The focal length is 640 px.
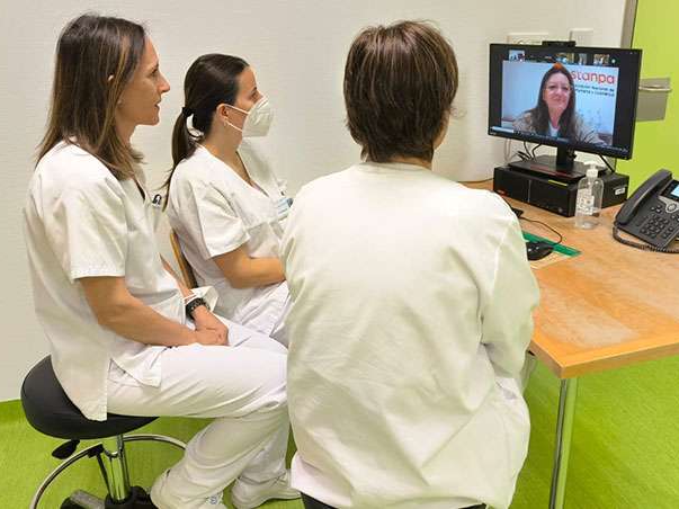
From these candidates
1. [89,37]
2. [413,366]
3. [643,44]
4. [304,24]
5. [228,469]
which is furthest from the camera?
[643,44]

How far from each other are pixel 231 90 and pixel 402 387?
3.60 ft

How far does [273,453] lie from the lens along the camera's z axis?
6.14 feet

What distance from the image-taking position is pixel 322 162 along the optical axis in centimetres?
230

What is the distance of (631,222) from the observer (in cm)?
187

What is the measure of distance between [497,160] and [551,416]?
988 mm

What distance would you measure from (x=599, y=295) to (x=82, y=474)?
1.64m

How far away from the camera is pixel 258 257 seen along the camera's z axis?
186 cm

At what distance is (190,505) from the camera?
5.16ft

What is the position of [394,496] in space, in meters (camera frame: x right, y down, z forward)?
(0.09, 0.40, 1.05)

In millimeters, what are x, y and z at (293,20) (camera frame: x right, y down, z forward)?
(-151, -763, 2087)

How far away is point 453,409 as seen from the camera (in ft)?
3.44

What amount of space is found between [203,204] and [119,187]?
0.37m

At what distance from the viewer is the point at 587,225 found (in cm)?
194

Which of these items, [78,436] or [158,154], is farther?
[158,154]

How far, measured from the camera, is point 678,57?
262cm

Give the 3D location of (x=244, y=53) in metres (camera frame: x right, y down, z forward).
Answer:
(-0.31, -0.65, 2.08)

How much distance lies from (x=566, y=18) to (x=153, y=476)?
2147mm

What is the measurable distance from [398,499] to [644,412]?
61.9 inches

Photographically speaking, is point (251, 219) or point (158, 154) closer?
point (251, 219)

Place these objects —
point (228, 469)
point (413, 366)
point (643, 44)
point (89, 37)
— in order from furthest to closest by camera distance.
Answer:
point (643, 44)
point (228, 469)
point (89, 37)
point (413, 366)

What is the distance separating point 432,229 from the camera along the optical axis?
3.19 feet
